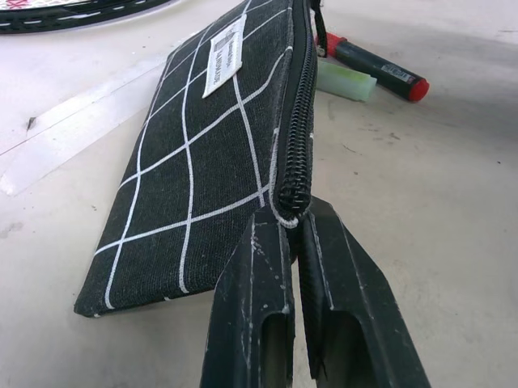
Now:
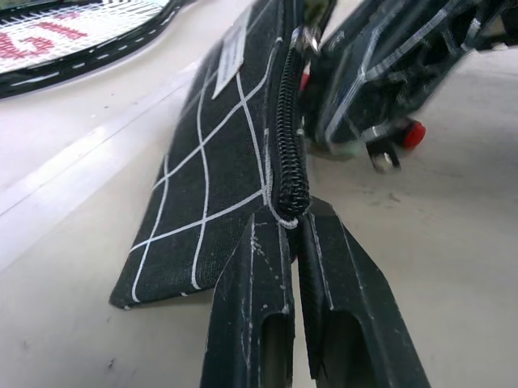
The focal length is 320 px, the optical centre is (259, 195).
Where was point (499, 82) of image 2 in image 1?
[501, 55]
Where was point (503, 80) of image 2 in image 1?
[504, 54]
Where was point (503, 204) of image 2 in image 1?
[487, 148]
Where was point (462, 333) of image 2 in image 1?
[441, 230]
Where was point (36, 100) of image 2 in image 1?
[69, 37]
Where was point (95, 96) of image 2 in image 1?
[126, 38]
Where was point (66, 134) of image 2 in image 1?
[102, 66]
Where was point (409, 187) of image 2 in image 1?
[409, 130]
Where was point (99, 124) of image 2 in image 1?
[132, 61]
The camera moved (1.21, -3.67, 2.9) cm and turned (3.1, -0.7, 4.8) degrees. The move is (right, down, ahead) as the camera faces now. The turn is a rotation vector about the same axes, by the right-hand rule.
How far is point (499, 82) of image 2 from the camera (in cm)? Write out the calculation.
In image 1: (501, 55)
Lens distortion: small
Without the rotation = (501, 55) rotated by (-3.1, 0.7, -4.8) degrees = (490, 55)
Disparity in y = 55 − 82 = -27 px
Pixels from centre = 55 − 195 = -140 px
Depth = (focal length × move down − pixels from centre × move ahead) / disparity = (320 × (-3.67) − (-140) × 2.9) / (-27) = (-1174.4 − (-406)) / (-27) = -768.4 / (-27) = 28.5 cm
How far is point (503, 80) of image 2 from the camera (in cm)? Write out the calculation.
In image 1: (504, 54)
Lens distortion: small
Without the rotation = (504, 54) rotated by (-3.1, 0.7, -4.8) degrees = (493, 53)
Disparity in y = 53 − 80 = -27 px
Pixels from centre = 53 − 195 = -142 px
Depth = (focal length × move down − pixels from centre × move ahead) / disparity = (320 × (-3.67) − (-142) × 2.9) / (-27) = (-1174.4 − (-411.8)) / (-27) = -762.6 / (-27) = 28.2 cm
